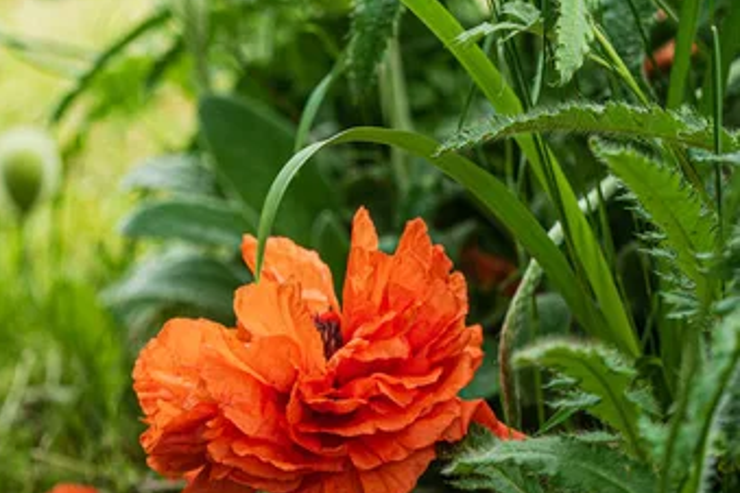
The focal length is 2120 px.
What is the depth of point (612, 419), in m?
0.52
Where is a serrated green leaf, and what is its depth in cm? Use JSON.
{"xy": [599, 125], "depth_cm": 51.4}
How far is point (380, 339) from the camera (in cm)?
55.9
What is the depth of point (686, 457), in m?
0.46
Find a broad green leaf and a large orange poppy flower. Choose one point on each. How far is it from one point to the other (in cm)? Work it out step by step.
Broad green leaf: pixel (476, 75), depth ≈ 54.8 cm
Large orange poppy flower: pixel (313, 389), depth ≈ 54.9 cm
Gap across the image ≈ 9.2 cm
Depth gap = 54.9 - 54.8 = 0.1 cm
Straight-line distance = √(gap across the image² + depth gap²) = √(9.2² + 0.1²) = 9.2 cm
